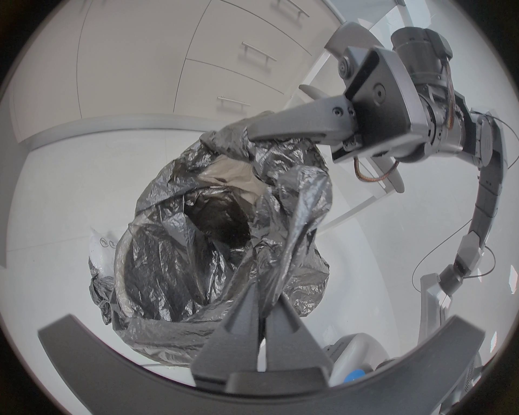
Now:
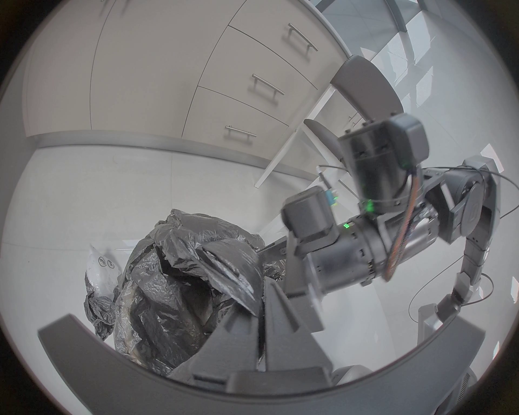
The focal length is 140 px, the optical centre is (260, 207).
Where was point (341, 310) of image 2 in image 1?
[343, 278]
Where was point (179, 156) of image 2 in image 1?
[172, 133]
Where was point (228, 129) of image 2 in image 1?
[221, 99]
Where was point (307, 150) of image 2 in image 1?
hidden
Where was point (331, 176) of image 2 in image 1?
hidden
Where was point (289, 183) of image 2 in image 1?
hidden
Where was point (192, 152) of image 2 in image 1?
[185, 127]
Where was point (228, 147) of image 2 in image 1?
[222, 118]
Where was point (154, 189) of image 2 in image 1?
[150, 168]
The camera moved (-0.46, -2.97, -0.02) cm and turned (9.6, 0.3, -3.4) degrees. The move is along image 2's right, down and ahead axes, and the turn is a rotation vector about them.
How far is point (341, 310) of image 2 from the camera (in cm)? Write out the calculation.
Same point in image 1: (343, 278)
Lens distortion: too large to triangulate
Depth ~ 56.8 cm
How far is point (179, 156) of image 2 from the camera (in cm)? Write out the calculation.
Same point in image 1: (172, 133)
Lens distortion: too large to triangulate
Depth ~ 57.1 cm
